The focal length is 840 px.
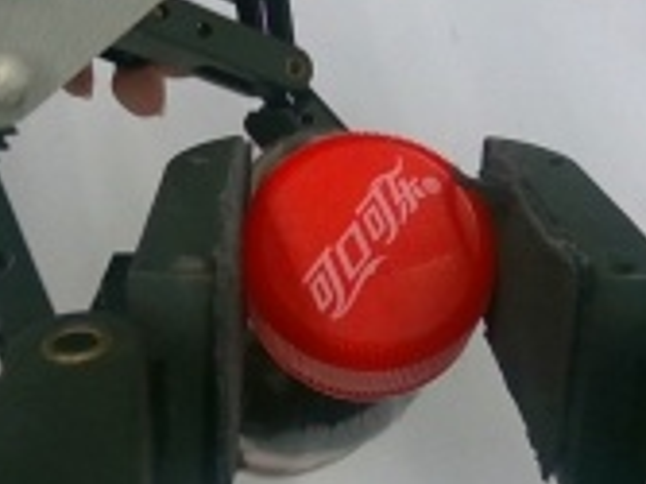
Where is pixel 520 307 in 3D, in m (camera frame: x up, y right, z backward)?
(-0.007, 0.020, -0.090)

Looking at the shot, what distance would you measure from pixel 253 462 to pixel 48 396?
0.116 metres

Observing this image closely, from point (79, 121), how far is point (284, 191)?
0.264 m

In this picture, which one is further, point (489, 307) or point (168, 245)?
point (489, 307)

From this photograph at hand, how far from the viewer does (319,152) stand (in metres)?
0.094

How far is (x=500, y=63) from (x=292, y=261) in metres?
0.290

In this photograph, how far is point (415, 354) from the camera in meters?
0.090

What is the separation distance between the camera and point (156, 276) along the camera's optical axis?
73mm

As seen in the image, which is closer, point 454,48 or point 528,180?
point 528,180

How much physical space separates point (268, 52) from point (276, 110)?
0.014 m

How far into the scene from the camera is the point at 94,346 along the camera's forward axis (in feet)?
0.228

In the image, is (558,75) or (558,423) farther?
(558,75)

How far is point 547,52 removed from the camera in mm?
361

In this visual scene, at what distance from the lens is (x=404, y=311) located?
0.090m

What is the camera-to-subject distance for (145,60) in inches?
7.10

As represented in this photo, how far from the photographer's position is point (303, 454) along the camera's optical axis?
0.551 feet

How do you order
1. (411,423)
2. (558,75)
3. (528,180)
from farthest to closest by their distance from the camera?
1. (558,75)
2. (411,423)
3. (528,180)

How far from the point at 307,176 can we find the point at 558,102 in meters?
0.285

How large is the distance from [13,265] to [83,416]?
97mm

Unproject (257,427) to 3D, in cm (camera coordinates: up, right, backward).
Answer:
(-3.5, -1.3, -16.5)

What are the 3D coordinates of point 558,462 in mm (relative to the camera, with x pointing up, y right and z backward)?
(-21, 22, -83)

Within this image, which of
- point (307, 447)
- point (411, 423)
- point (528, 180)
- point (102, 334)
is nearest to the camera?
point (102, 334)

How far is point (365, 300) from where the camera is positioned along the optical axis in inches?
3.55
